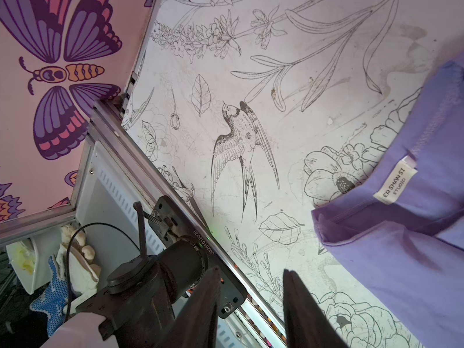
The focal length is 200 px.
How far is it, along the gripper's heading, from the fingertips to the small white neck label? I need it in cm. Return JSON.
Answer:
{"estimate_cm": 9.8}
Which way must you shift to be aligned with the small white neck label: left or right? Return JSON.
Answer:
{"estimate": "right"}
